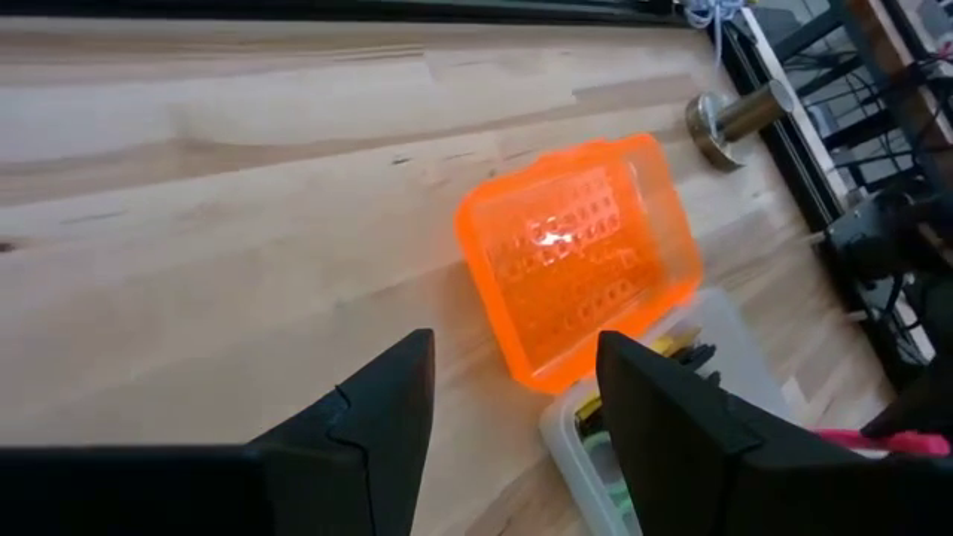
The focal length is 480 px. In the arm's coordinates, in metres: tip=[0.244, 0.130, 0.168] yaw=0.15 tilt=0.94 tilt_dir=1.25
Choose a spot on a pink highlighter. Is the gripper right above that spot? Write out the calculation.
Pink highlighter: at (909, 441)
Spot straight below the gripper: (321, 438)
Offset right in the image ≈ 0.231 m
Offset up in the image ≈ -0.005 m
Image right, in the arm's axes = (cos(yaw), sin(yaw)) = (cos(0.15), sin(0.15)) = (0.989, 0.149)
Image up, in the arm's axes = (-sin(yaw), cos(yaw)) = (-0.149, 0.989)
Move = offset right * image right + offset up * image up = 0.231 * (0.989, 0.149) + (-0.005) * (-0.149, 0.989) = (0.229, 0.029) m
Target = tip + move = (0.244, 0.130) + (0.229, 0.029) = (0.473, 0.159) m
Length of the move = sqrt(0.229^2 + 0.029^2) = 0.231 m
Lined up (within 0.02 m)? 0.231 >= 0.02, so no
